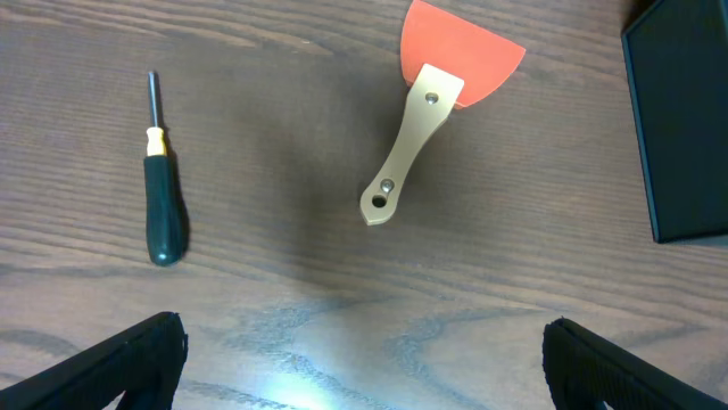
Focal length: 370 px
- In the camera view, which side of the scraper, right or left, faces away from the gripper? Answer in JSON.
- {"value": "right"}
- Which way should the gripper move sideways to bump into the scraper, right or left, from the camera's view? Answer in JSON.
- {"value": "right"}
